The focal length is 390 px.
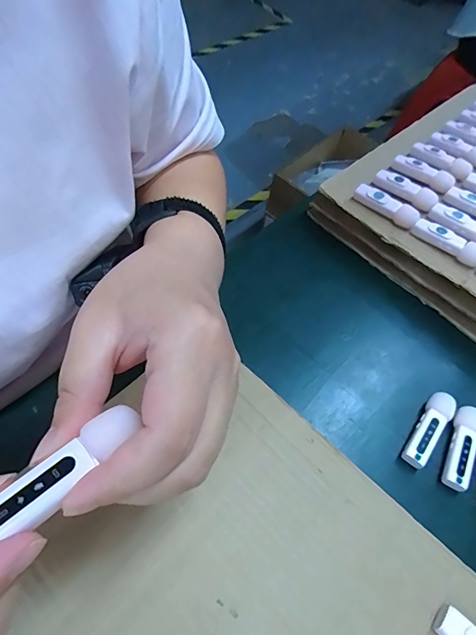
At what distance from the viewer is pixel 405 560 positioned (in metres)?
0.233

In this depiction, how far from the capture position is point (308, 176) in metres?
1.051

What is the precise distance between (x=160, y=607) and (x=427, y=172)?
0.433 meters

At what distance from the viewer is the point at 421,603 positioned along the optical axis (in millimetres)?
221

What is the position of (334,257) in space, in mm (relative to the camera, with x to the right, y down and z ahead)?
(101, -63, 404)

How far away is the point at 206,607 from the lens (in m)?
0.214

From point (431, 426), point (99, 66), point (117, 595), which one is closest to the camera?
point (99, 66)

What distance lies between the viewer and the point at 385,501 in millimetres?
250

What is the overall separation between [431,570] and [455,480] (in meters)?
0.067

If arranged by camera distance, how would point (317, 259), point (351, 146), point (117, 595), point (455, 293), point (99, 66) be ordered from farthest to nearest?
point (351, 146)
point (317, 259)
point (455, 293)
point (117, 595)
point (99, 66)

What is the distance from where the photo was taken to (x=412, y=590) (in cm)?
22.5

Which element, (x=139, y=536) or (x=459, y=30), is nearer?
(x=139, y=536)

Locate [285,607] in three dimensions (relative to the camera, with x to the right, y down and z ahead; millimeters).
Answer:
(27, 163, 217)

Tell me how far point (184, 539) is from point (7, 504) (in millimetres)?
133

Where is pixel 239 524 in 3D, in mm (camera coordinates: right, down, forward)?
(1, 128, 238)

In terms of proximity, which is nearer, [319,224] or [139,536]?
[139,536]

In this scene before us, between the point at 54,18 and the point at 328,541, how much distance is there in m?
0.309

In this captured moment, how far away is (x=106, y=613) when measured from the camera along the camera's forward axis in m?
0.209

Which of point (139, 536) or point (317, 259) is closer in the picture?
point (139, 536)

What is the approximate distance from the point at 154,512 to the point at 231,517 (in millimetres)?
48

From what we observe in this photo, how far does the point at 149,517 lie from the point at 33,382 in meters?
0.135

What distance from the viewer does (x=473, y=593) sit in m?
0.226

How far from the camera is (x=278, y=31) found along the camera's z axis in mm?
2217
